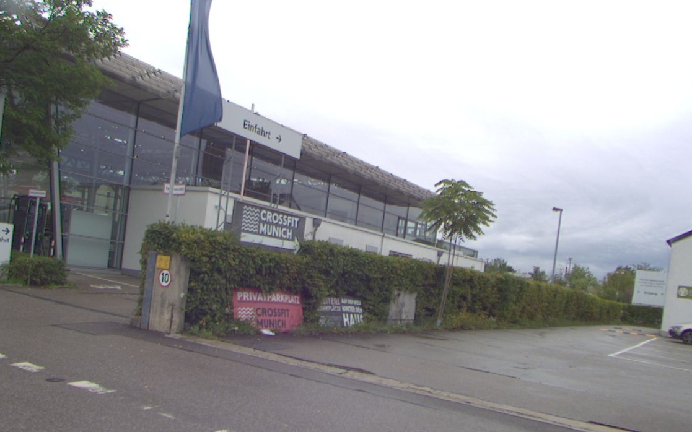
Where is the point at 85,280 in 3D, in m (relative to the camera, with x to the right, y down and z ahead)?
(-8.11, 1.91, 18.46)

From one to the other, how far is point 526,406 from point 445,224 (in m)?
11.2

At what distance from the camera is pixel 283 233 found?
40.2 feet

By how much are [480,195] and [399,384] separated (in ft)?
41.1

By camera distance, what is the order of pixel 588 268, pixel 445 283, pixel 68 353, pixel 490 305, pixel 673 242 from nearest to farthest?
pixel 68 353
pixel 445 283
pixel 490 305
pixel 673 242
pixel 588 268

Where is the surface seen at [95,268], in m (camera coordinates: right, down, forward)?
(-9.46, 1.89, 22.46)

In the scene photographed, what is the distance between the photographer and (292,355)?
8726mm

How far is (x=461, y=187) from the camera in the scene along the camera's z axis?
58.5 feet

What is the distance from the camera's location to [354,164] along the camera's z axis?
109 feet

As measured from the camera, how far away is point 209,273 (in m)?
10.1

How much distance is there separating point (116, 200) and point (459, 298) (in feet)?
45.8

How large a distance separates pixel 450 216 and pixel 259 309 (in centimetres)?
826

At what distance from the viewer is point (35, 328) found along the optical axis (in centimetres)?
902

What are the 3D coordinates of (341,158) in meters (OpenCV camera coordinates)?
(-0.31, -2.81, 32.10)

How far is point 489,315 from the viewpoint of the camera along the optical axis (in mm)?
23638

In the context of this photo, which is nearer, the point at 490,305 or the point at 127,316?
the point at 127,316

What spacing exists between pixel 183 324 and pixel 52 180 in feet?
45.9

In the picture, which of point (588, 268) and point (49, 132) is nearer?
point (49, 132)

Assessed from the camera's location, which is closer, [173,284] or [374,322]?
[173,284]

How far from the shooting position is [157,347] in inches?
326

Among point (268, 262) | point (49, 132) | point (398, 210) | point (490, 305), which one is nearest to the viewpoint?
point (268, 262)

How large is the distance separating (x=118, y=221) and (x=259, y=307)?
1466 centimetres

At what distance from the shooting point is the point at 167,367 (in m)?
7.14
